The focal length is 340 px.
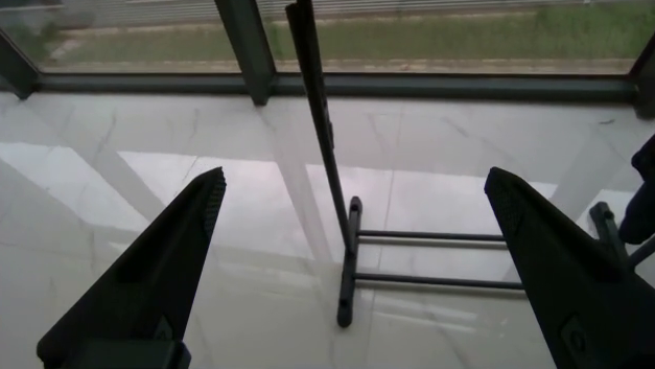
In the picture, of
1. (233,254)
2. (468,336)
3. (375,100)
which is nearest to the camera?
(468,336)

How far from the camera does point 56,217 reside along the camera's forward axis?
1.22m

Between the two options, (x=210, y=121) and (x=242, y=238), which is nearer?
(x=242, y=238)

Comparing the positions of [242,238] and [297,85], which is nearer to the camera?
[242,238]

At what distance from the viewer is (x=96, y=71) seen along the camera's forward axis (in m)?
1.67

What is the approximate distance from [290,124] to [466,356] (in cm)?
97.6

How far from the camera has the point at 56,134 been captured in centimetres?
152.1

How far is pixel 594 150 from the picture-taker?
42.99 inches

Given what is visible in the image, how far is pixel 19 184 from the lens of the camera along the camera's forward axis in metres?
1.35

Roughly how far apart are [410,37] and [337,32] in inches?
10.54

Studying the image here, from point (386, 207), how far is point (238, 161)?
0.58 meters

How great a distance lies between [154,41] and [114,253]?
926 millimetres

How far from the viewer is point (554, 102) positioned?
1227 mm

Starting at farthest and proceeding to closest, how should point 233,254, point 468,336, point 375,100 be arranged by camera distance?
point 375,100 → point 233,254 → point 468,336

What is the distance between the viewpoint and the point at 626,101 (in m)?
1.18

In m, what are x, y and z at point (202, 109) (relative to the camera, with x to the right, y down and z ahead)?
(-0.549, -0.330, 1.484)

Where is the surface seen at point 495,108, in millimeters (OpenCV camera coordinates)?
(622, -283, 1257)

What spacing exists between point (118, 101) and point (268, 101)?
759 millimetres

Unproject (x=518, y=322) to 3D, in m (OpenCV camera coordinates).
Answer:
(0.464, 0.335, 0.821)

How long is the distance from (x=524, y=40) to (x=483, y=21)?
0.540 ft

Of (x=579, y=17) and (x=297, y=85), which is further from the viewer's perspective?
(x=297, y=85)

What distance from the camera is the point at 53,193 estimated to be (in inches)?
50.96

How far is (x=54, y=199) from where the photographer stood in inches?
50.32
